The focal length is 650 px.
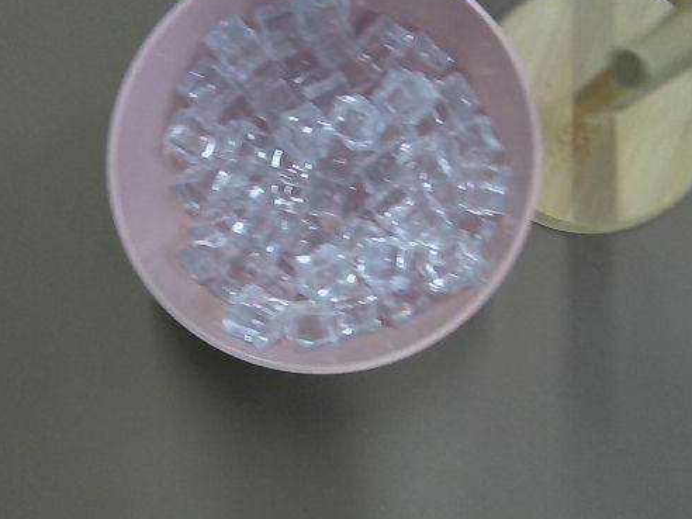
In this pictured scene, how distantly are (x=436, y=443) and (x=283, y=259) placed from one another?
5.85 inches

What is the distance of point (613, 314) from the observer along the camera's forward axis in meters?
0.391

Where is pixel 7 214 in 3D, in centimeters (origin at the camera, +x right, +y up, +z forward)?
(-21.0, 2.8, 39.9)

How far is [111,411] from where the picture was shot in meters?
0.397

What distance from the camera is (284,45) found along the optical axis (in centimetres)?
34.1

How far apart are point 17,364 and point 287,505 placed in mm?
186

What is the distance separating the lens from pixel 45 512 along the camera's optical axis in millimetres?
397

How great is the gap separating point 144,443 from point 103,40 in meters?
0.250

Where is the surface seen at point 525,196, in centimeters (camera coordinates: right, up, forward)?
(8.3, 2.9, 30.0)

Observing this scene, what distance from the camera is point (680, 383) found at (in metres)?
0.390

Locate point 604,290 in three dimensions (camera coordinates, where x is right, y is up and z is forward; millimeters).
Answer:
(154, -18, 391)

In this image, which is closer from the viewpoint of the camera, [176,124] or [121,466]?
[176,124]

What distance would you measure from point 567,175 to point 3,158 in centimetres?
34.4

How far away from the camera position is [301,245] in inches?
13.63

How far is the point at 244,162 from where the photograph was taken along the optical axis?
348mm

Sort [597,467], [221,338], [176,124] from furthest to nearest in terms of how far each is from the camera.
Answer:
[597,467] → [176,124] → [221,338]

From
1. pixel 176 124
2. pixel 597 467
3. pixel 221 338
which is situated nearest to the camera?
pixel 221 338

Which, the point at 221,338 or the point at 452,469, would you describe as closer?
the point at 221,338

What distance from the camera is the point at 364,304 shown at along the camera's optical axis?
333mm

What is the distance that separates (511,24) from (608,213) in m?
0.125

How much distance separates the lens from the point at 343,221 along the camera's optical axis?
1.151 ft

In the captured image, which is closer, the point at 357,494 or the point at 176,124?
the point at 176,124
